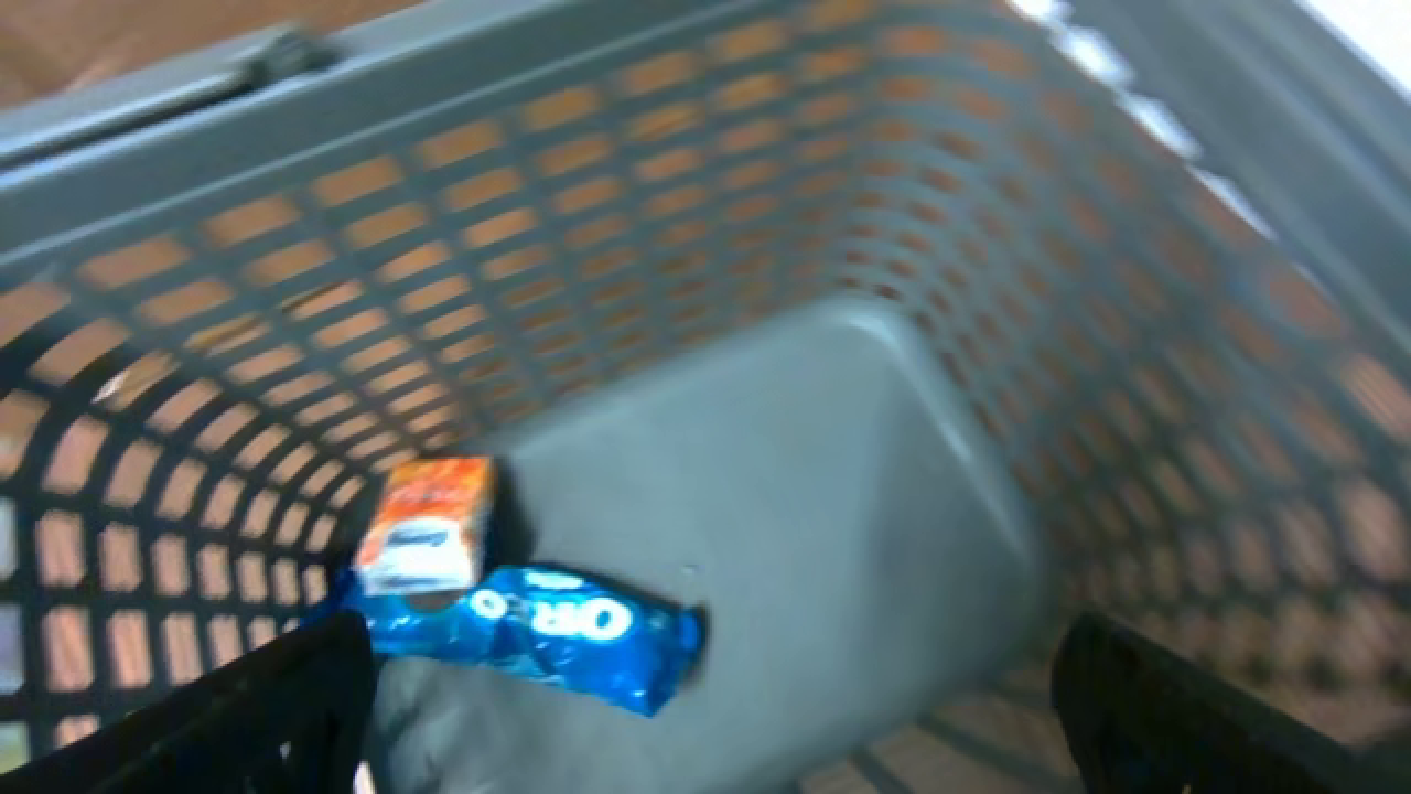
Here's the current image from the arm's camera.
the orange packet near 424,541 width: 53 millimeters
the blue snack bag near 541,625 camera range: 362 millimeters
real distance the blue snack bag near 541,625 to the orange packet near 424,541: 72 millimeters
